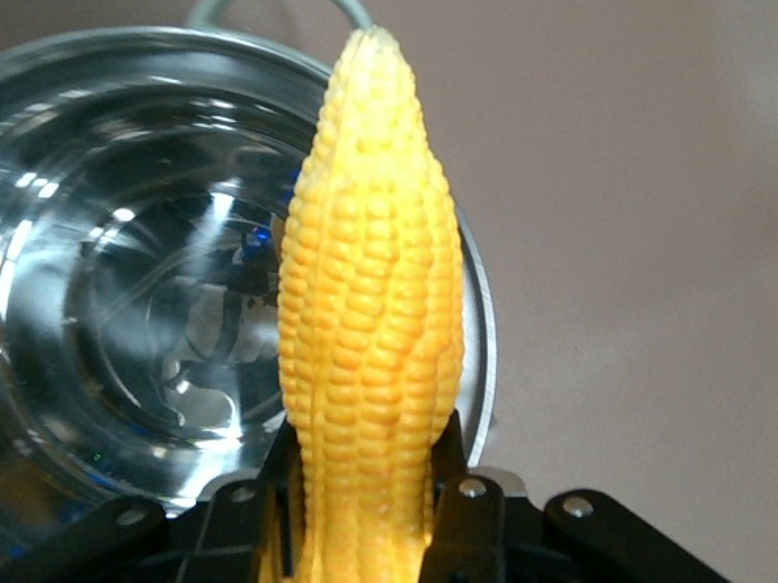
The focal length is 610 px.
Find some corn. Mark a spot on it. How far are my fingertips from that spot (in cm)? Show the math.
Where the fingertips would meet: pixel (373, 439), depth: about 16.4 cm
Corn: pixel (369, 303), depth: about 13.0 cm
Ahead = object depth - fingertip depth = 13.0 - 16.4 = -3.4 cm
Right of the fingertips: about 0.1 cm
Down from the fingertips: about -4.2 cm
Distance = sqrt(ahead^2 + right^2 + down^2) = sqrt((-3.4)^2 + 0.1^2 + (-4.2)^2) = 5.4 cm
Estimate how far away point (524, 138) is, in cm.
37.7
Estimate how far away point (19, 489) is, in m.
0.230
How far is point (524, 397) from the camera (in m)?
0.382
